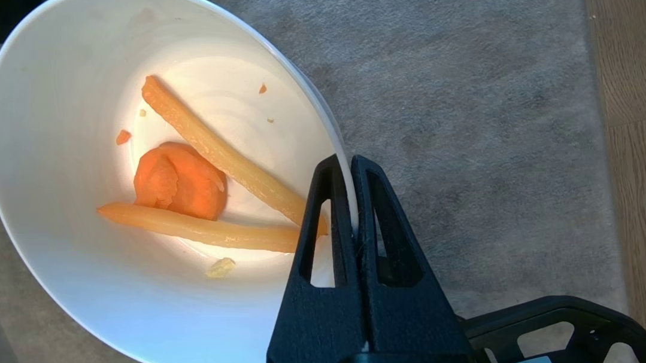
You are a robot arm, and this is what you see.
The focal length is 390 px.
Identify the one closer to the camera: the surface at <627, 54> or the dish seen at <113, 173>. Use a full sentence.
Comparing how far the surface at <627, 54> and the dish seen at <113, 173> are from the camera, the nearer is the dish seen at <113, 173>.

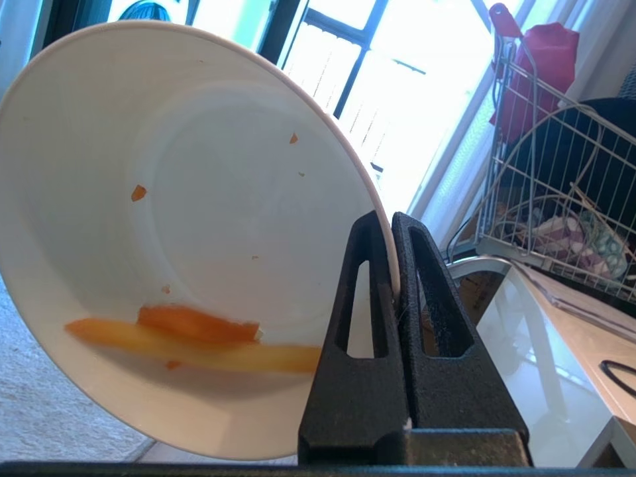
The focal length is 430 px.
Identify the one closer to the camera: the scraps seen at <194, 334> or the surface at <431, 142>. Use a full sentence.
Comparing how far the scraps seen at <194, 334> and the surface at <431, 142> are from the camera, the nearer is the scraps seen at <194, 334>.

